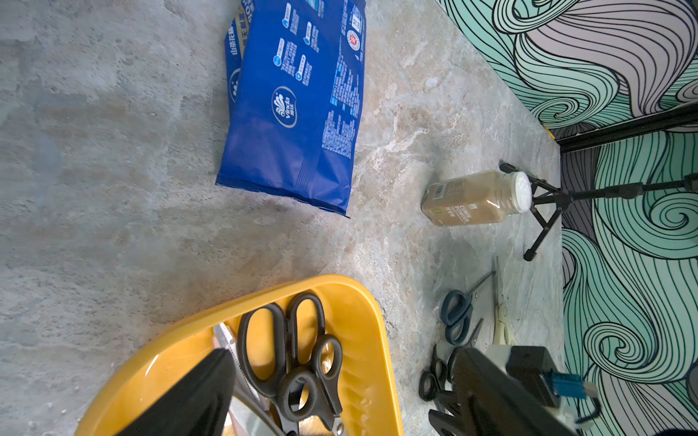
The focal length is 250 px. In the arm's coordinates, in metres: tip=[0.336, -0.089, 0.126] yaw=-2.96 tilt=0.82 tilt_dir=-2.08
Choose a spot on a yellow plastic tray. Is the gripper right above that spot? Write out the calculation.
Yellow plastic tray: pixel (153, 356)
Going straight down, the gripper lands at: (260, 309)
Error right in the picture: about -0.062 m
Error up in the picture: about -0.002 m
Picture right, in the arm's axes = (cos(yaw), sin(yaw)) = (cos(-2.96), sin(-2.96)) = (-0.984, -0.181)
Picture up, in the arm's axes = (-sin(yaw), cos(yaw)) = (0.181, -0.984)
Move = error right * picture right + error up * picture up = -0.062 * (-0.984, -0.181) + (-0.002) * (0.181, -0.984) = (0.061, 0.013) m
Target = tip + move = (0.336, -0.089) + (0.061, 0.013) = (0.397, -0.076) m
Distance to move = sqrt(0.061^2 + 0.013^2) = 0.062 m
Lined up (within 0.02 m)? 0.062 >= 0.02, so no
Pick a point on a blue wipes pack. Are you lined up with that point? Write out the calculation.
Blue wipes pack: pixel (294, 43)
Going straight down, the gripper lands at: (260, 309)
Error right in the picture: about 0.006 m
Error up in the picture: about 0.187 m
Picture right, in the arm's axes = (cos(yaw), sin(yaw)) = (cos(-2.96), sin(-2.96)) = (-0.984, -0.181)
Picture up, in the arm's axes = (-sin(yaw), cos(yaw)) = (0.181, -0.984)
Move = error right * picture right + error up * picture up = 0.006 * (-0.984, -0.181) + 0.187 * (0.181, -0.984) = (0.028, -0.185) m
Target = tip + move = (0.336, -0.089) + (0.028, -0.185) = (0.364, -0.274) m
Distance to move = sqrt(0.028^2 + (-0.185)^2) = 0.187 m
Lined up (within 0.02 m)? 0.187 >= 0.02, so no
